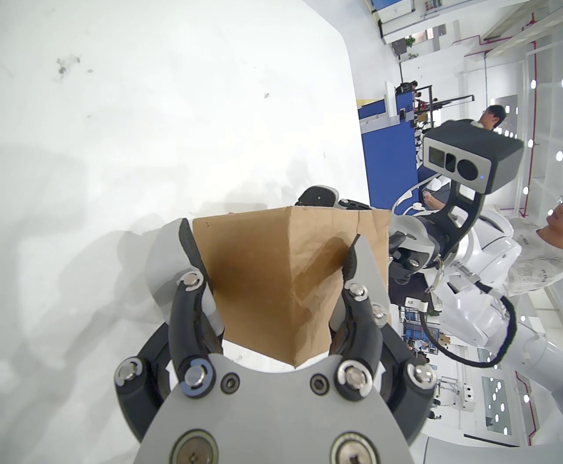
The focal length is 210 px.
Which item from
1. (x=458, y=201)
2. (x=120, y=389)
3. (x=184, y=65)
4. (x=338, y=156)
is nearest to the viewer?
(x=120, y=389)

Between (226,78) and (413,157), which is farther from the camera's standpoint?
(413,157)

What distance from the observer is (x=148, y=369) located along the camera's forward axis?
7.3 centimetres

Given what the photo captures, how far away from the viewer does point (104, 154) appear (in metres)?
0.105

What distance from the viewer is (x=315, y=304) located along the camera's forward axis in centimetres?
11.2

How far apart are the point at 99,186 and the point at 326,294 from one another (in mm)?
133

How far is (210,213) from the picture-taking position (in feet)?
0.531

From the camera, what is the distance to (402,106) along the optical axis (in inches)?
95.92

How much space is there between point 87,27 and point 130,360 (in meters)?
0.162

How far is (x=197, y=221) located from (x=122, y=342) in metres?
0.079

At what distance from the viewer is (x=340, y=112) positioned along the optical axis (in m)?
0.424

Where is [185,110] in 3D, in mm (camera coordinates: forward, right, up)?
(144, -62, 89)

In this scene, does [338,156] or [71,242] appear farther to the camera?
[338,156]

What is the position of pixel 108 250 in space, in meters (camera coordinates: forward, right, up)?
(0.107, -0.087, -0.007)

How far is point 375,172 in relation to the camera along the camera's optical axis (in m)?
1.050

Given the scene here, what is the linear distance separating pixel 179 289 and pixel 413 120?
115.1 centimetres

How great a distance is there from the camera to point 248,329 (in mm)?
118

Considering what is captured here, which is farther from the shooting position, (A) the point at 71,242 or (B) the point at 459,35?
(B) the point at 459,35

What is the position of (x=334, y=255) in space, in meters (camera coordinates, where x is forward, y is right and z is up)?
(0.119, 0.034, -0.011)

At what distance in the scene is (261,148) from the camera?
21.5 centimetres

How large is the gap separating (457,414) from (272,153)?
674.6 cm

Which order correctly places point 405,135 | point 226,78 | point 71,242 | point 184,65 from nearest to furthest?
1. point 71,242
2. point 184,65
3. point 226,78
4. point 405,135

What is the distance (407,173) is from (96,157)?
116.2 centimetres
